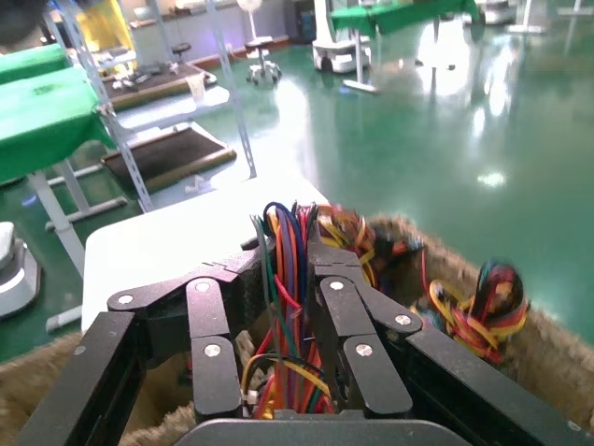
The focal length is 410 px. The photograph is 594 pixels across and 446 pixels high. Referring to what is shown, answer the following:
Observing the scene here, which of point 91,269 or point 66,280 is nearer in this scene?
point 91,269

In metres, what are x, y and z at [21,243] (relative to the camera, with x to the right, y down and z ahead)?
(-1.290, 0.096, 1.805)

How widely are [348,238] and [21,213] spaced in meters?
2.900

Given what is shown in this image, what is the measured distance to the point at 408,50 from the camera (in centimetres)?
426.8

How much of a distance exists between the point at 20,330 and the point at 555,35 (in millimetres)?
4680

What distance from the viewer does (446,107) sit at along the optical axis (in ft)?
9.536

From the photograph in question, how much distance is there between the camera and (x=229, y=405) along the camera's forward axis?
2.95 inches

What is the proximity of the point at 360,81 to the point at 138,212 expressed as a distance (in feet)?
7.298

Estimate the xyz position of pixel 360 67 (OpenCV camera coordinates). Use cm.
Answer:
(53.8, -131.9, 351.9)

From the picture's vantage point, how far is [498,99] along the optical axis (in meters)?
2.882

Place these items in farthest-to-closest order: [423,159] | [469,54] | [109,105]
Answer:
[469,54]
[423,159]
[109,105]

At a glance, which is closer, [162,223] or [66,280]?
[162,223]

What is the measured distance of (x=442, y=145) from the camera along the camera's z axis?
2.471 metres

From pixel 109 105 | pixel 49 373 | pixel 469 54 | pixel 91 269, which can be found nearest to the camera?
pixel 49 373

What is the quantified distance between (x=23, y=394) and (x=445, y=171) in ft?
7.183

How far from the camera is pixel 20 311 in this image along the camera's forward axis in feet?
5.669

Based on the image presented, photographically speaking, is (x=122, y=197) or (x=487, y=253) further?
(x=122, y=197)

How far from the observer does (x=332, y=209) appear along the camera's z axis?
39.3cm

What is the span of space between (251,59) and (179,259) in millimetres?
4543

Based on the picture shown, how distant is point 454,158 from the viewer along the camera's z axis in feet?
7.581

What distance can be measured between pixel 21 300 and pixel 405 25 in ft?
10.494

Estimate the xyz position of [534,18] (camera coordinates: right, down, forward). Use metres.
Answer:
(2.473, -2.136, 4.426)

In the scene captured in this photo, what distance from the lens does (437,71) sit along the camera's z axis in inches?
140.37
